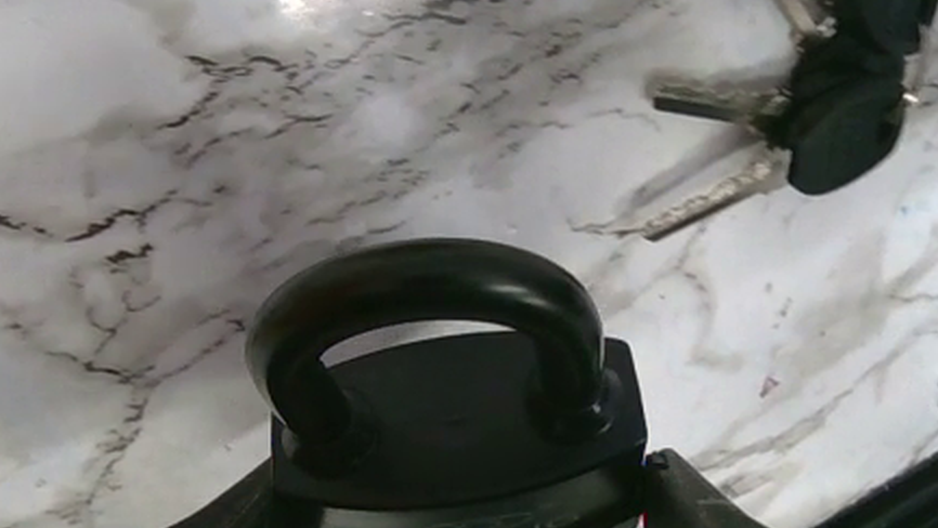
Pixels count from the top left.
(1) How far is it, along the gripper's heading, from the fingertips to the marble at pixel 150,68 in mm?
Solution: 28 mm
(2) How much do the fingers need to go left or right to get in line with the marble at pixel 150,68 in mm?
Solution: left: 46 mm
(3) How far away from the fingertips is the black lock at pixel 466,457 in mm?
Solution: 29 mm
